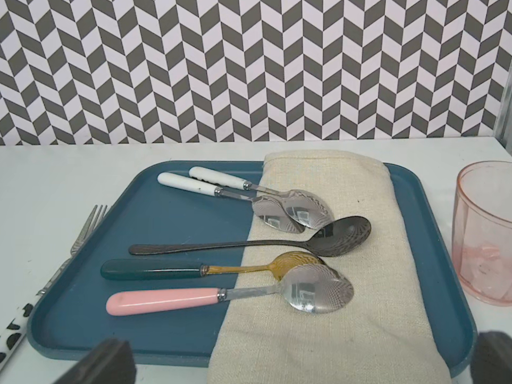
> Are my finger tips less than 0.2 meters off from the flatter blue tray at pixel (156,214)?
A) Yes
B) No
B)
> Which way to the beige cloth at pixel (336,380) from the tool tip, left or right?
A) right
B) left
A)
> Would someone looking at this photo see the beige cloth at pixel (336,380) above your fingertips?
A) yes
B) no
B)
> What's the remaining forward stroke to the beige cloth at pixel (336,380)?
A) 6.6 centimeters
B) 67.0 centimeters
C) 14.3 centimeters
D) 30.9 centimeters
A)
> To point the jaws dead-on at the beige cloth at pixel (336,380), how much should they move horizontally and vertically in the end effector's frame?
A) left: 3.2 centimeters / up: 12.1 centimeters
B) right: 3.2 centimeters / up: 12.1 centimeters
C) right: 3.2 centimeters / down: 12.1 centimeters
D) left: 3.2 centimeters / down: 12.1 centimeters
C)
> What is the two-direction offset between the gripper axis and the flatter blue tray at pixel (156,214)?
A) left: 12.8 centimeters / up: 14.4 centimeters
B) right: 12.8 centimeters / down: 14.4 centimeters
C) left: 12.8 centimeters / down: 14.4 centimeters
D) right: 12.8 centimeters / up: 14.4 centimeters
C)
